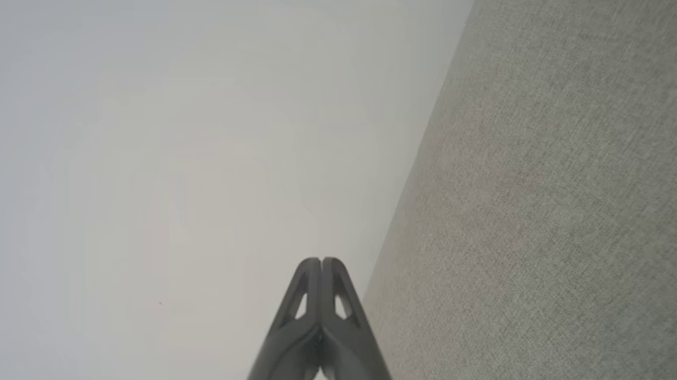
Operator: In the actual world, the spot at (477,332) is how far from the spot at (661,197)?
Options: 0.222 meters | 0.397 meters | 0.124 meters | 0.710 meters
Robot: 0.124 meters
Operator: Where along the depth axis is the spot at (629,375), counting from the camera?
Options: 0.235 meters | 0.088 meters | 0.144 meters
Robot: 0.144 meters
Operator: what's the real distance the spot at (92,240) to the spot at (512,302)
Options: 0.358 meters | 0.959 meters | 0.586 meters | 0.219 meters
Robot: 0.586 meters
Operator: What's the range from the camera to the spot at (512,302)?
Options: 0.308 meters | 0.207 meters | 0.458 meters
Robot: 0.207 meters
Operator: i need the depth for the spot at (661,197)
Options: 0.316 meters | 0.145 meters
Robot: 0.145 meters
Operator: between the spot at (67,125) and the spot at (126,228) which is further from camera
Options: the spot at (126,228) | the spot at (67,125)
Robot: the spot at (126,228)
